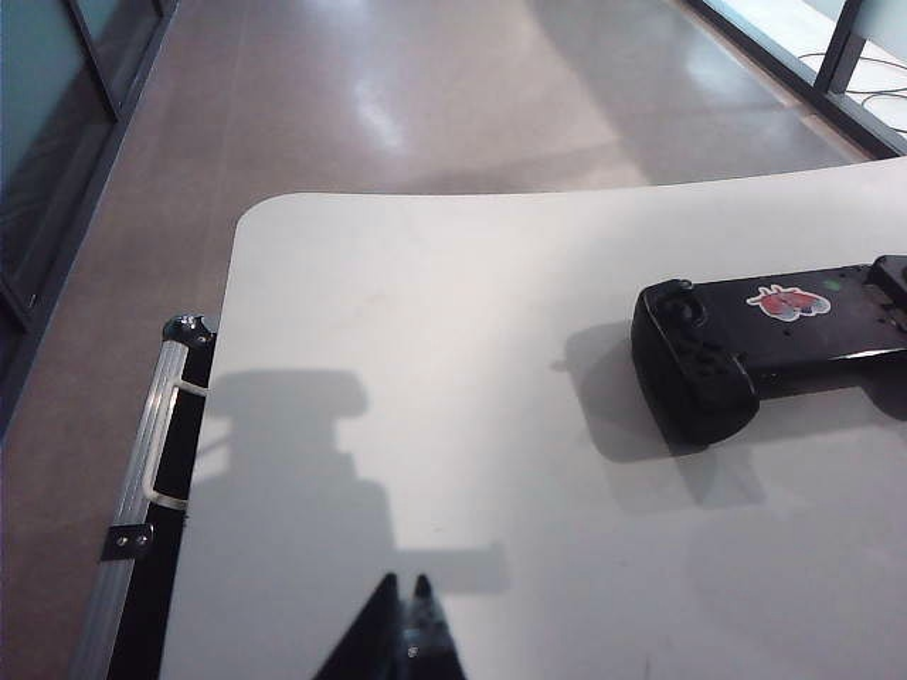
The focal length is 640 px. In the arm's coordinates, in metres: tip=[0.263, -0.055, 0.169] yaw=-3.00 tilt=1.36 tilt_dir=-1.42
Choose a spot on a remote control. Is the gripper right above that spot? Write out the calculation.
Remote control: pixel (773, 346)
Spot straight below the gripper: below the image
Error right in the image ≈ 0.182 m
Error up in the image ≈ 0.241 m
Image right, in the arm's axes = (cos(yaw), sin(yaw)) = (cos(-3.00), sin(-3.00)) = (-0.990, -0.141)
Image up, in the arm's axes = (-sin(yaw), cos(yaw)) = (0.141, -0.990)
Move = error right × image right + error up × image up = 0.182 × (-0.990, -0.141) + 0.241 × (0.141, -0.990) = (-0.146, -0.264) m
Target = tip + move = (0.263, -0.055) + (-0.146, -0.264) = (0.117, -0.319) m
Distance to move = √((-0.146)² + (-0.264)²) = 0.302 m
Lined up (within 0.02 m)? 0.302 ≥ 0.02, so no
